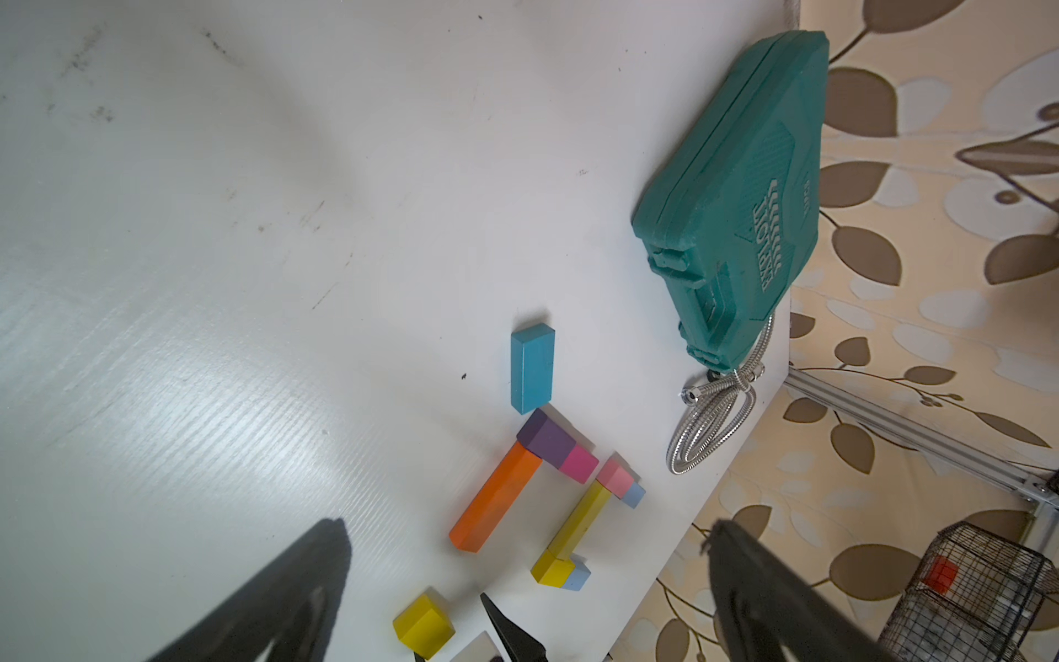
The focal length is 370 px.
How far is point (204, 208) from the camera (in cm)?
13.7
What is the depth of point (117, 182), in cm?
12.2
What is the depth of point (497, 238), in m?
0.22
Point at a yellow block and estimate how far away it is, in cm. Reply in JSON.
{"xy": [593, 500], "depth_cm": 40.8}
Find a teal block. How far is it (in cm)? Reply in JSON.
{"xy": [531, 341], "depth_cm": 25.3}
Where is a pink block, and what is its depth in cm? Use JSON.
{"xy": [579, 465], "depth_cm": 35.4}
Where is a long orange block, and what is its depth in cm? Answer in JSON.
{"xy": [476, 525], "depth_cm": 29.1}
